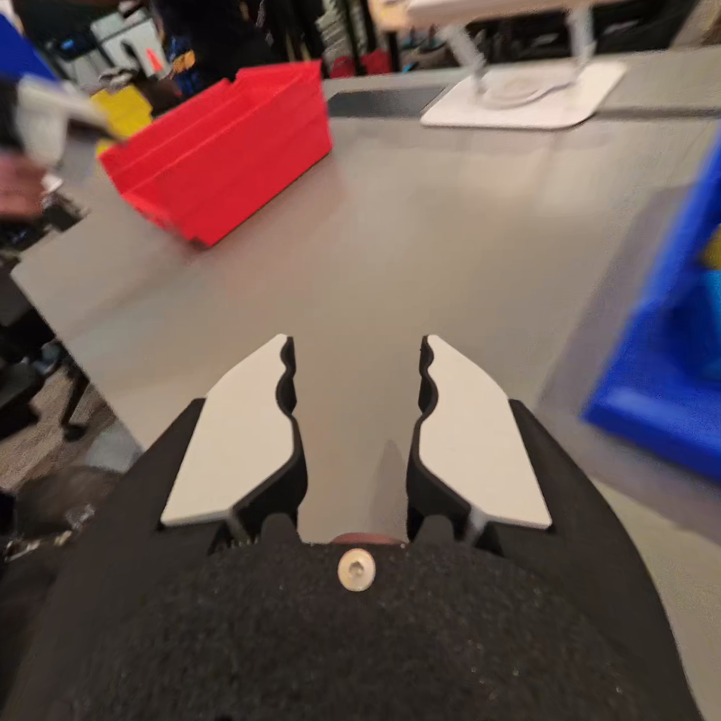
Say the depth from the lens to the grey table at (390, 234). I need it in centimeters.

Somewhere near 34.0 centimeters.

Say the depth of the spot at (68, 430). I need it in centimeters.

Somewhere near 120.2 centimeters.

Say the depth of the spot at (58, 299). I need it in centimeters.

Somewhere near 45.6 centimeters.

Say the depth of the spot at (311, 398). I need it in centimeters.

Somewhere near 24.7 centimeters.

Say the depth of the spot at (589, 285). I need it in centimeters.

Somewhere near 23.9 centimeters.

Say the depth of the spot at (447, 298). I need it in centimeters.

Somewhere near 26.9 centimeters.

